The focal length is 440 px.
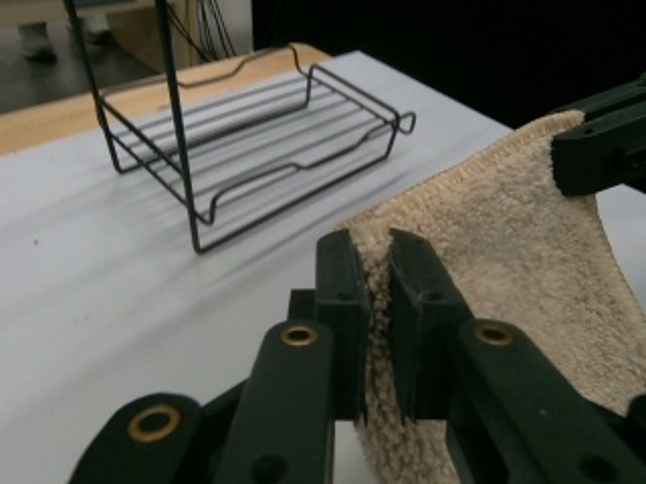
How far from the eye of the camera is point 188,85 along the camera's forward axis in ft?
1.525

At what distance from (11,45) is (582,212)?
2.169 m

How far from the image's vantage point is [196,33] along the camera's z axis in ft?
4.977

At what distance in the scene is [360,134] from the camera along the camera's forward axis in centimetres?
41.4

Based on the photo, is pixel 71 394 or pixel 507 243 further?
pixel 71 394

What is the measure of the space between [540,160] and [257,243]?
0.642 feet

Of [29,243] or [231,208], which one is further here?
[231,208]

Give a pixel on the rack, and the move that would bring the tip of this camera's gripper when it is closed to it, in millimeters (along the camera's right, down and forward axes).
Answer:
(249, 152), offset (-72, -82, 255)

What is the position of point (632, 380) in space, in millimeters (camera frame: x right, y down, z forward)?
(118, 53, 166)

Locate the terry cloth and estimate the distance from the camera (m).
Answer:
(523, 251), 0.137 m

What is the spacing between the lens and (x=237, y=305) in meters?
0.256

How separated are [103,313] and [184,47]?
151.6cm

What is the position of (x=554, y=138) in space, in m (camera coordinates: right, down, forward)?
(0.072, -0.032, 0.136)

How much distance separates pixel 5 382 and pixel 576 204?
10.06 inches

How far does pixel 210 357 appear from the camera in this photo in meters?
0.230

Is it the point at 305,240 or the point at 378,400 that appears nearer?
the point at 378,400

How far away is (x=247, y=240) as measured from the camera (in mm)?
295

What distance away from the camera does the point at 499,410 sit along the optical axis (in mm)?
53

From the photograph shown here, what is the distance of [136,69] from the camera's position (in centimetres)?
170.9
